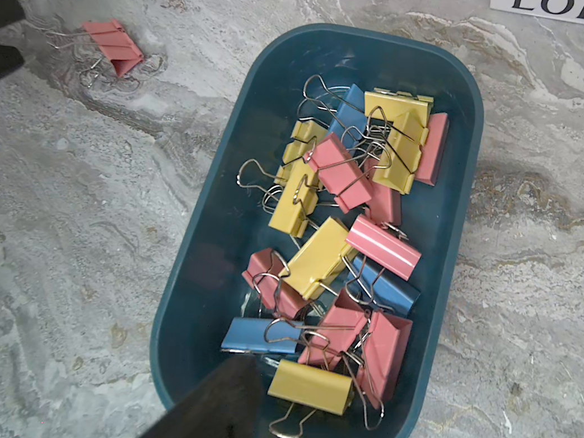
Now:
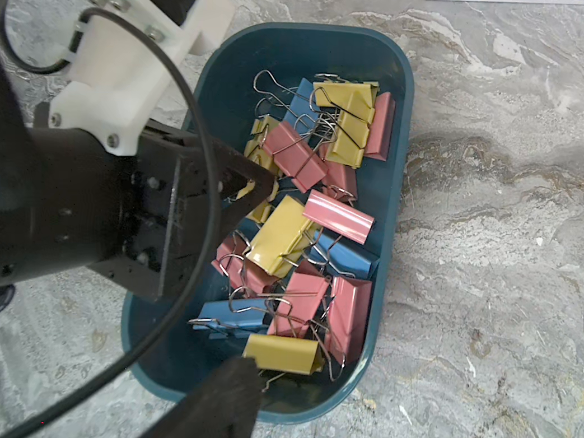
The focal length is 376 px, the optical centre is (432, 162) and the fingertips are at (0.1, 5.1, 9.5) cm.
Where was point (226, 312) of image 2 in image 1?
[258, 336]
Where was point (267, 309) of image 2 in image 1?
[300, 339]
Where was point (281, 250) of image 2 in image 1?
[319, 274]
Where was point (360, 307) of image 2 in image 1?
[399, 349]
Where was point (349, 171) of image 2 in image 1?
[395, 195]
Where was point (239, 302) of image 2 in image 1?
[272, 328]
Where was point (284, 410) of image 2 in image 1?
out of view
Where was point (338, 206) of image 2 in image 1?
[383, 234]
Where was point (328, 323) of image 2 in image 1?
[363, 358]
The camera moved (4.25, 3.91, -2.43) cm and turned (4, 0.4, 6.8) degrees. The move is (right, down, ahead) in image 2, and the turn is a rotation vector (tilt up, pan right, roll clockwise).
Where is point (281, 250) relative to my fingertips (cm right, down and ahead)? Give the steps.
Match in image 1: (319, 274)
Lens distortion: small
With the camera's turn undone = (319, 274) rotated by (-4, -0.4, -6.8) degrees = (329, 317)
Parallax in y = 317 - 250 = 67 px
Pixels from centre = 317 - 162 = 155 px
Depth = (focal length * move down - pixels from centre * move ahead) / parallax = (376 * 3.91 - 155 * (-2.43)) / 67 = (1470.16 - (-376.65)) / 67 = 1846.81 / 67 = 27.6 cm
Right of the camera ≈ -11.0 cm
Down from the camera ≈ 6.0 cm
From the fingertips = (right, down, depth) - fingertips = (-11.0, 6.0, 27.6) - (0.1, 5.1, 9.5) = (-11.1, 0.9, 18.1) cm
If I closed now, would that point be between the fingertips? no
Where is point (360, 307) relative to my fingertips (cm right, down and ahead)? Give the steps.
Match in image 1: (399, 349)
Lens distortion: small
With the camera's turn undone = (399, 349) rotated by (-4, -0.4, -6.8) degrees = (420, 386)
Parallax in y = 386 - 307 = 79 px
Pixels from centre = 386 - 162 = 224 px
Depth = (focal length * move down - pixels from centre * move ahead) / parallax = (376 * 3.91 - 224 * (-2.43)) / 79 = (1470.16 - (-544.32)) / 79 = 2014.48 / 79 = 25.5 cm
Right of the camera ≈ -4.8 cm
Down from the camera ≈ 9.1 cm
From the fingertips = (right, down, depth) - fingertips = (-4.8, 9.1, 25.5) - (0.1, 5.1, 9.5) = (-4.9, 4.0, 16.0) cm
If I closed now, would that point be between the fingertips? no
